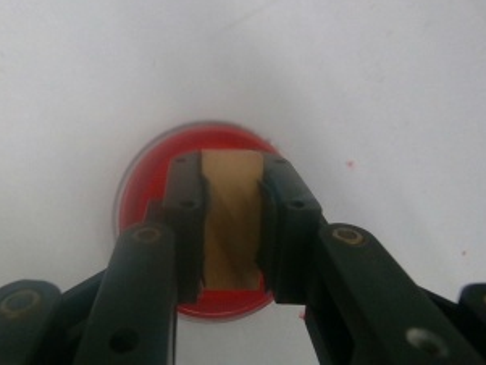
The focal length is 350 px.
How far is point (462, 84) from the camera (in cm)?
18.1
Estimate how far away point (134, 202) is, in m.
0.14
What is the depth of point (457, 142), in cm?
17.8
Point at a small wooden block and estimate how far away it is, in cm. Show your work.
Pixel: (231, 220)
Edges: (232, 149), (232, 289)
Apparent size = 289 - 149 = 140 px
True size: about 3.9 cm
Depth = focal length * true size / apparent size = 350 * 3.9 / 140 = 9.8 cm
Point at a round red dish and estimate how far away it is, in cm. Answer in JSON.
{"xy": [141, 189], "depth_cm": 13.8}
